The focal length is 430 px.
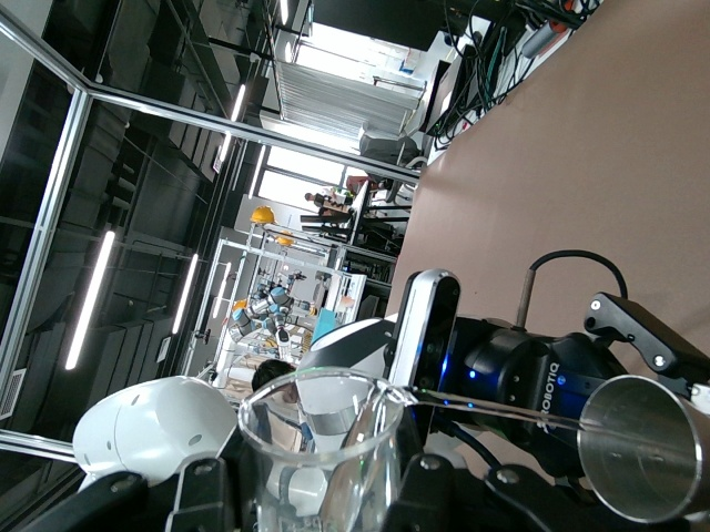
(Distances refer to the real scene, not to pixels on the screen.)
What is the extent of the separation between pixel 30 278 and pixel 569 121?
1514 millimetres

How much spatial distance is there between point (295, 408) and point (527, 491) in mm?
88

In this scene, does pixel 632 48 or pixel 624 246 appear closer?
pixel 624 246

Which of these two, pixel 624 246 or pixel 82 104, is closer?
pixel 624 246

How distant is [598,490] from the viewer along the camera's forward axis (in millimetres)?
193

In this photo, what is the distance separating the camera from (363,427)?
0.520 ft

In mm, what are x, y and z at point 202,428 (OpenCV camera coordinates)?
(-163, 169, 449)

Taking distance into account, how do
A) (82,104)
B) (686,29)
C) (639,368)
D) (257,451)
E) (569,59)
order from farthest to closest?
(82,104), (569,59), (686,29), (639,368), (257,451)

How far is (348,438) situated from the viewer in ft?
0.529

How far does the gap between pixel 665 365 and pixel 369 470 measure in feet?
0.599

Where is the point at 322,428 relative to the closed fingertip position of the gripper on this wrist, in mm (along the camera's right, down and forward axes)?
(-3, 2, 0)

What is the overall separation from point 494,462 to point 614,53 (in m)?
0.501

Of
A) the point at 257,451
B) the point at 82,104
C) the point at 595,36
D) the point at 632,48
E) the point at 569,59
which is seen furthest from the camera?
the point at 82,104

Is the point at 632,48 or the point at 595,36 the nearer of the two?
the point at 632,48

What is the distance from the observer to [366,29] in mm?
1101

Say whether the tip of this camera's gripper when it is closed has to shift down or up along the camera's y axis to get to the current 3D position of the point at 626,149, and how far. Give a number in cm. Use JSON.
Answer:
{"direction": "up", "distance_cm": 18.5}

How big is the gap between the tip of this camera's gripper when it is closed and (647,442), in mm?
143

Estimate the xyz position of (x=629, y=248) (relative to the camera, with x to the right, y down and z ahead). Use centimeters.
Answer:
(26.0, -1.8, 40.7)

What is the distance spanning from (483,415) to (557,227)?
12.77 inches

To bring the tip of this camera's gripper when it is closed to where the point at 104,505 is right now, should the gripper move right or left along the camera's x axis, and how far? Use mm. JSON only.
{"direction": "left", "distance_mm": 47}

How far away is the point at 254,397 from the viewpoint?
152 mm

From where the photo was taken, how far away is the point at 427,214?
1.238m

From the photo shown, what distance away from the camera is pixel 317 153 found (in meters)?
1.471

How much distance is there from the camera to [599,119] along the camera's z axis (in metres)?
0.510

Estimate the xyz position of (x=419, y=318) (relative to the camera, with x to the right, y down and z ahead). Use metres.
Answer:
(0.045, 0.036, 0.309)

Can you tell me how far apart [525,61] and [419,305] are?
0.707 m

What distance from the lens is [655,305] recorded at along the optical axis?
35.9 cm
